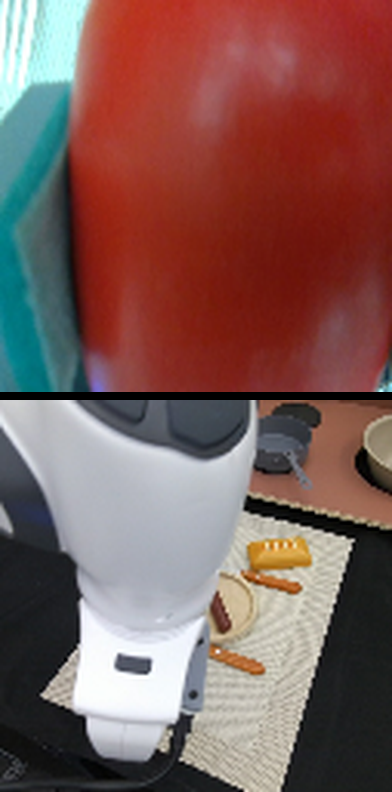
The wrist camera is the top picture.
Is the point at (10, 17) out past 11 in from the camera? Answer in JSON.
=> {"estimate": false}
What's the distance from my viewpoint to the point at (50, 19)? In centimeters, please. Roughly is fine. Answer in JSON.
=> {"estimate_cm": 15}
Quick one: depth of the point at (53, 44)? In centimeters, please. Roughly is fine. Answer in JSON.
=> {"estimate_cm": 15}
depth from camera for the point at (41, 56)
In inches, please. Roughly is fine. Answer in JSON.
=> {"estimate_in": 6}
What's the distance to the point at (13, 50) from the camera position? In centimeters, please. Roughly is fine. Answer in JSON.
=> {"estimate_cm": 15}
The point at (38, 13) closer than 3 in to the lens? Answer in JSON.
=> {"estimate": false}
